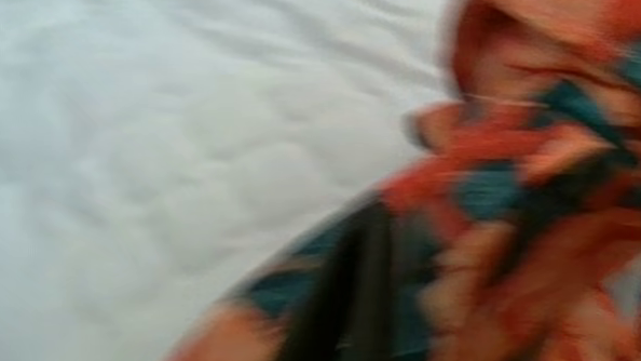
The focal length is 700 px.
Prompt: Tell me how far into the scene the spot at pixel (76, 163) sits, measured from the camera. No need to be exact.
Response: Somewhere near 56 cm.

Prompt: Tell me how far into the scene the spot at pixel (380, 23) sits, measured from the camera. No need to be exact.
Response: Somewhere near 60 cm.

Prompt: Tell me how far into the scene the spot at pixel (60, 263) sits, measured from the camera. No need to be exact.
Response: Somewhere near 52 cm.

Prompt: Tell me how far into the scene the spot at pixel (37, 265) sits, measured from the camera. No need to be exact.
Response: Somewhere near 53 cm.

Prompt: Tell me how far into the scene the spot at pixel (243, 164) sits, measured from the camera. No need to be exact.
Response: Somewhere near 55 cm.

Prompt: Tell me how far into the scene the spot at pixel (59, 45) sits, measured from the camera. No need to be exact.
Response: Somewhere near 62 cm.

